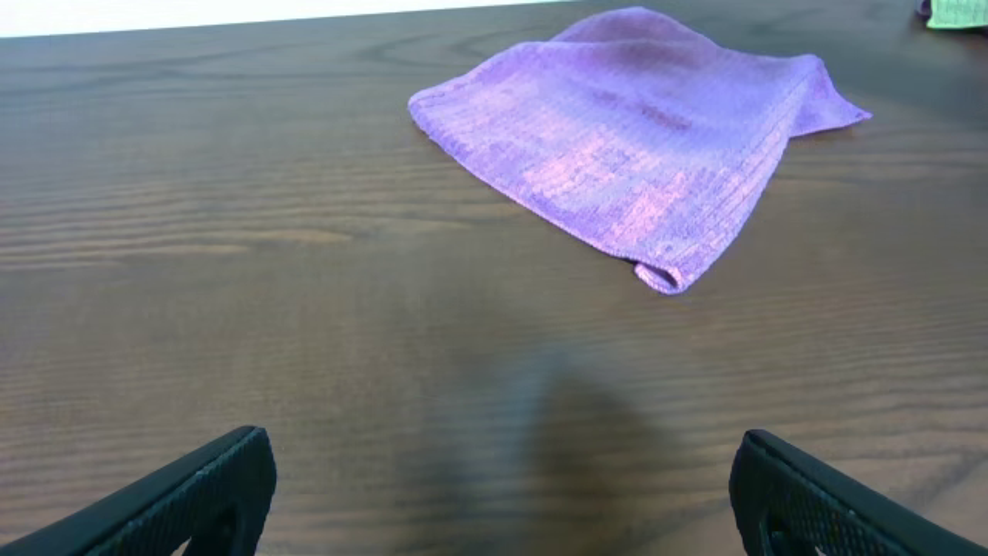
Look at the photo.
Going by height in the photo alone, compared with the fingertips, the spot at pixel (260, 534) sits lower.
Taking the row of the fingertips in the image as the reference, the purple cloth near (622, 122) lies above it.
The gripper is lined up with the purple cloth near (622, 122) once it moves 3.8 inches right and 0.4 inches up.
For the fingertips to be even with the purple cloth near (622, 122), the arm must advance 13.1 inches.
